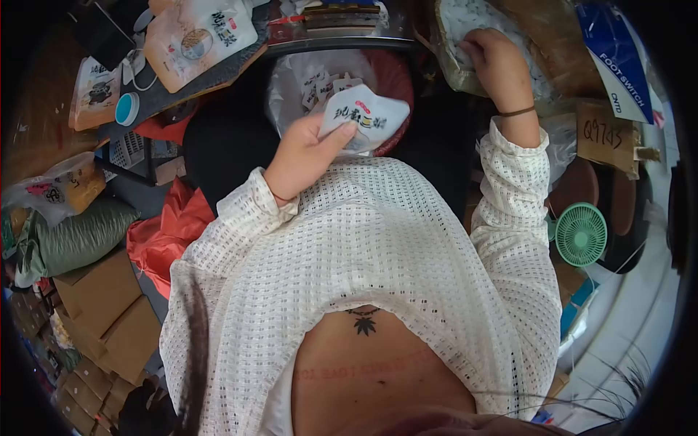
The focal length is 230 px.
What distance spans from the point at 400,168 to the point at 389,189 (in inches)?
2.37

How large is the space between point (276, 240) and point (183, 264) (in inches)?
6.95

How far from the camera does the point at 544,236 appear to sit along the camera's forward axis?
242 millimetres

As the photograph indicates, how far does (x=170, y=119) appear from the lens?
49.1 cm

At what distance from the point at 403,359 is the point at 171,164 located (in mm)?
1189

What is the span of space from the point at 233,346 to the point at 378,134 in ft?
0.912

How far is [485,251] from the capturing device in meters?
0.295

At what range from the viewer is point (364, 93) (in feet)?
0.657

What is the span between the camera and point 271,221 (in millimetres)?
275

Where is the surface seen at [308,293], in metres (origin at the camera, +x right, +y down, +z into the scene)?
(-0.033, 0.072, 0.206)

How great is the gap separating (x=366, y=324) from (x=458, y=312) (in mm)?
92

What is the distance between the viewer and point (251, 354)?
0.524 feet

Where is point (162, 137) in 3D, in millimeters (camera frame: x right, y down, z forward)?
(-454, -203, 402)

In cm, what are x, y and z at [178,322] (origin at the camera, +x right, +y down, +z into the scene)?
(-19.7, 12.5, 19.5)

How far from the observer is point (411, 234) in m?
0.268

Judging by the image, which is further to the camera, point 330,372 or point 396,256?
point 396,256

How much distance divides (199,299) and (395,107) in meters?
0.322

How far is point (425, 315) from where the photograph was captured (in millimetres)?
183

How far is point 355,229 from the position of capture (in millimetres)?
256
